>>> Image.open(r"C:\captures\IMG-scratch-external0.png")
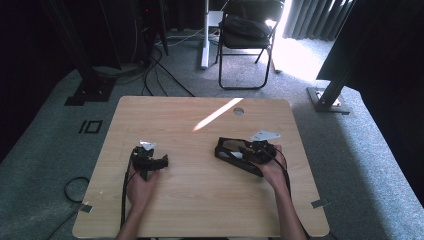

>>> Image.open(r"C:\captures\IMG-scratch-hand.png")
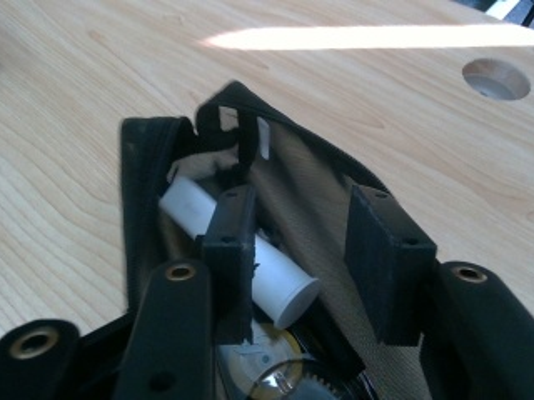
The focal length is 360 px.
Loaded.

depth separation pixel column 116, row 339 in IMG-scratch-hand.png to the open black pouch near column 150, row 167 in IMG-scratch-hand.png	0.068 m
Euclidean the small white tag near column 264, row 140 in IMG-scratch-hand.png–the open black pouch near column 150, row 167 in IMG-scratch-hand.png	0.065 m
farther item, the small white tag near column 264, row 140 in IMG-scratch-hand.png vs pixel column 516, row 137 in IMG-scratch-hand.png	pixel column 516, row 137 in IMG-scratch-hand.png
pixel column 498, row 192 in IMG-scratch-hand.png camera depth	0.217 m
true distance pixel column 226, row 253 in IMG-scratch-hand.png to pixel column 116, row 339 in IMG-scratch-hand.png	0.025 m
